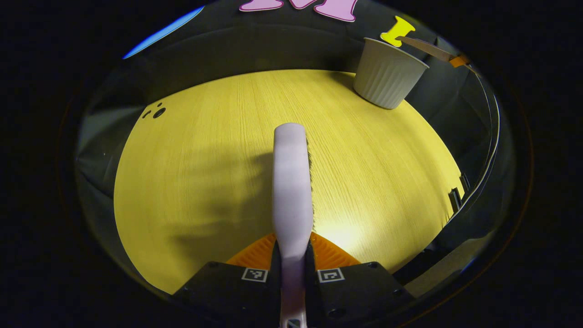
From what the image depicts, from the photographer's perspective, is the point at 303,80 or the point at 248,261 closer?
the point at 248,261

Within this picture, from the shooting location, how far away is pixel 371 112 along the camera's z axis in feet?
0.99

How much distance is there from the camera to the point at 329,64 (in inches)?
14.14

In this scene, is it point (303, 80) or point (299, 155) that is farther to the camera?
point (303, 80)

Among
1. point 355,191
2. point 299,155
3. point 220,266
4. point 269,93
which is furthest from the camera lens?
point 269,93

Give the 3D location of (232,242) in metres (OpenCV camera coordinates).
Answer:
(-0.077, 0.111, 0.157)

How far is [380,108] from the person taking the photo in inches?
12.59

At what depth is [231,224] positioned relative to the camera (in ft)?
0.55

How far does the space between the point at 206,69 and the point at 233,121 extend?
245mm

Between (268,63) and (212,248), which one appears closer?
(212,248)

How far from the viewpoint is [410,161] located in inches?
9.70

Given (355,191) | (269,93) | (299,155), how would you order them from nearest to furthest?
(299,155) → (355,191) → (269,93)

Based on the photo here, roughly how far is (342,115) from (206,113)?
0.30 meters

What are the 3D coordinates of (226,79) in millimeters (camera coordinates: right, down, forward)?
(-195, -297, 326)

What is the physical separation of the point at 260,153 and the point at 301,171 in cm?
11.6

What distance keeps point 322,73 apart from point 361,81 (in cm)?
14.9

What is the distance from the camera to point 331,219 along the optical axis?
0.604 feet

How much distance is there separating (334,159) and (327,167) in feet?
0.07

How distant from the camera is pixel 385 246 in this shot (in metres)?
0.17

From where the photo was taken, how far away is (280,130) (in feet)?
0.46

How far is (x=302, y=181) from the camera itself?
0.12m

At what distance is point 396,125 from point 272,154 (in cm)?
32.9

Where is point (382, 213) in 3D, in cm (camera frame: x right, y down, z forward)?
(14.7, 8.4, 19.1)
